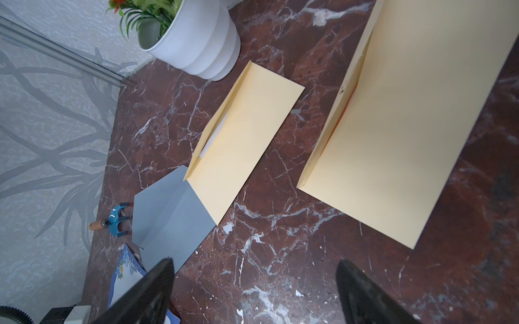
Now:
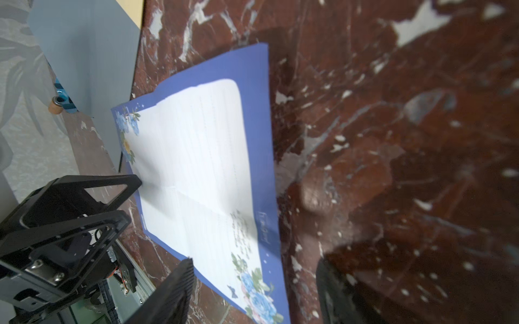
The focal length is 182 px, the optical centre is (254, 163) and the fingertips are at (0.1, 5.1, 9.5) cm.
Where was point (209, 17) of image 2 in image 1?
[262, 242]
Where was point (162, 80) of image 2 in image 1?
[224, 254]
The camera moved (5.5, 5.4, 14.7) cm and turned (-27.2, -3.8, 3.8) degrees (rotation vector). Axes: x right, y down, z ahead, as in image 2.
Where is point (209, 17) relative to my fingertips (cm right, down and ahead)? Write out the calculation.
Match in image 1: (262, 242)
Lens distortion: small, but non-square pixels can throw off triangulation
Estimated depth ≈ 10.4 cm
Right of the camera ≈ -2.6 cm
Down from the camera ≈ -7.8 cm
From the fingertips = (right, down, depth) − fingertips = (-2.6, -7.8, 10.4) − (0.1, 5.1, 9.5) = (-2.7, -12.9, 0.9) cm
Between the fingers? no
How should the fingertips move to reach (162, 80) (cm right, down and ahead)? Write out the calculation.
Match in image 1: (224, 254)
Lens distortion: small, but non-square pixels can throw off triangulation
Estimated depth ≈ 14.7 cm
Right of the camera ≈ -7.4 cm
Down from the camera ≈ -6.2 cm
From the fingertips = (right, down, depth) − fingertips = (-7.4, -6.2, 14.7) − (0.1, 5.1, 9.5) = (-7.5, -11.3, 5.2) cm
Between the fingers? no
